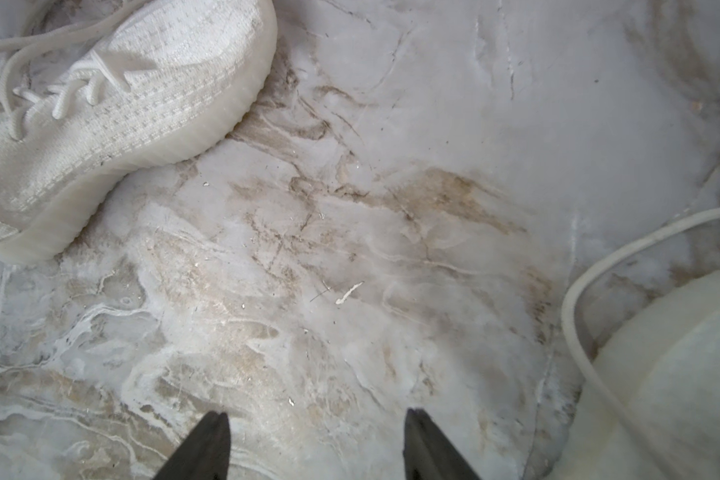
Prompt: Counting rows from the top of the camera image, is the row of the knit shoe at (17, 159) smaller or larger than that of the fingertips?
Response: smaller

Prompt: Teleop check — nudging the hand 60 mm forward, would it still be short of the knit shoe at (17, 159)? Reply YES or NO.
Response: YES

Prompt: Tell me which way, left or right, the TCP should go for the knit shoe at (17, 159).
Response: left

